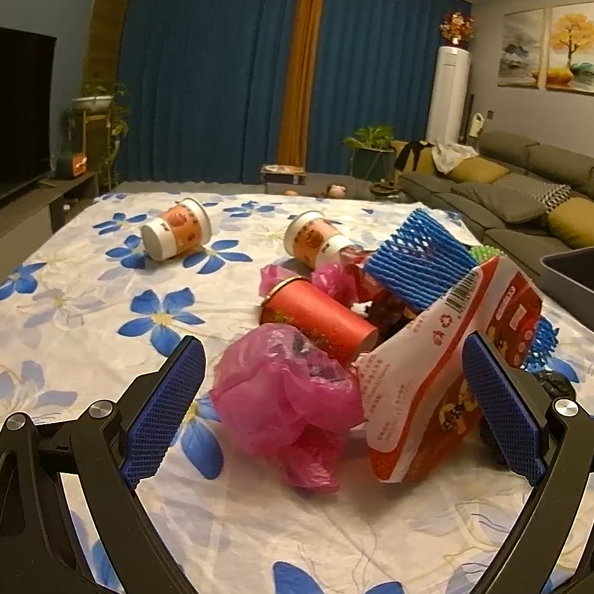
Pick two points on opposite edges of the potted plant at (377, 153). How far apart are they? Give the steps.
True span ≈ 19.8 cm
Edges: (351, 155), (394, 152)
Span in pixels = √((394 − 351)² + (155 − 152)²) = 43 px
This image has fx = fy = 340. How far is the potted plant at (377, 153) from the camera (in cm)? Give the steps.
Distance = focal length × true span / span in pixels = 340 × 19.8 / 43 = 156.6 cm
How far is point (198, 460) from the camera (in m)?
0.180
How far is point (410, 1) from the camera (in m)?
2.915
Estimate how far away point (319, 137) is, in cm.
331.7
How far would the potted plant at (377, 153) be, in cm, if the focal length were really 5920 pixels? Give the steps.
Distance = focal length × true span / span in pixels = 5920 × 19.8 / 43 = 2726.0 cm
